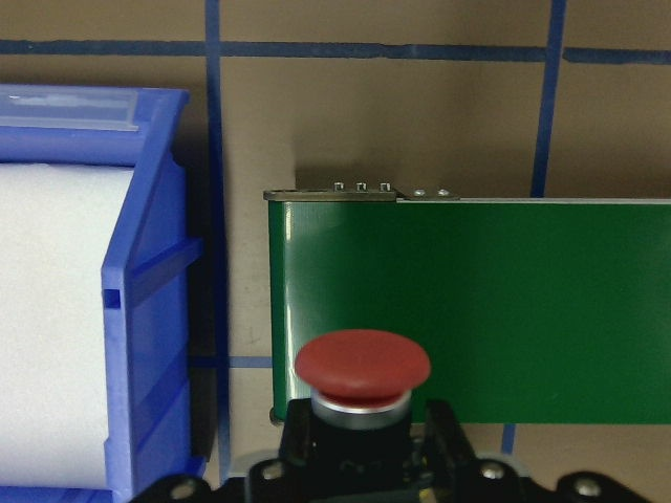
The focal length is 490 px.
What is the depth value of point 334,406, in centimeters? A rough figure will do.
About 14 centimeters.

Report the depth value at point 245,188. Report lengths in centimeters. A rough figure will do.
37 centimeters or so.

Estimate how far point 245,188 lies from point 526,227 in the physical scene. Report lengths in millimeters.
My estimate is 200 millimeters.

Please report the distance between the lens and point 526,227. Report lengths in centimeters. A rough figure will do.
Somewhere near 30 centimeters.

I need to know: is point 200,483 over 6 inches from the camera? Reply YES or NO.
NO

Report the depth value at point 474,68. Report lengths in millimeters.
Point 474,68 sits about 345 millimeters away.

